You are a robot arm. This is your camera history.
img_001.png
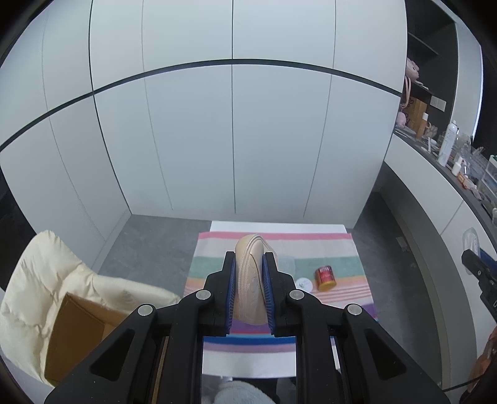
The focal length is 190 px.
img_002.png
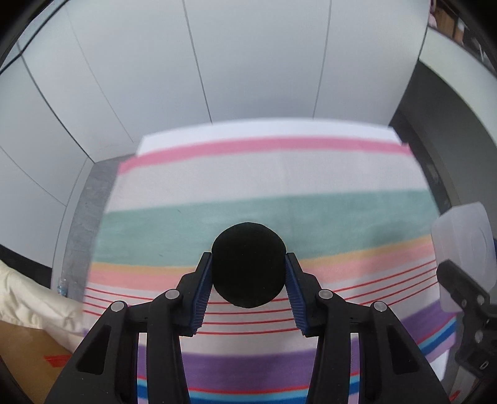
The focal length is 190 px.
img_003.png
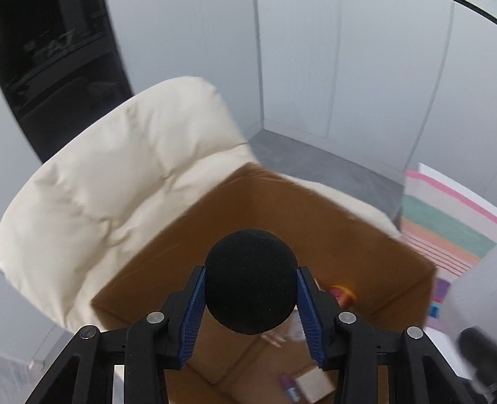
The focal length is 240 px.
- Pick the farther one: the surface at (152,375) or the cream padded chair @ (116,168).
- the cream padded chair @ (116,168)
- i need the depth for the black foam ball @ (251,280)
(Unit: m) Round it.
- 0.12 m
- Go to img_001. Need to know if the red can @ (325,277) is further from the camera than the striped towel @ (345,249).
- no
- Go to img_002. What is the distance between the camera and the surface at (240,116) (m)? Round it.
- 0.77 m
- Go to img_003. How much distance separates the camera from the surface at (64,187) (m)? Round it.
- 0.28 m
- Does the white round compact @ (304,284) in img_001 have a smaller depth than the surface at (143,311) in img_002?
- no
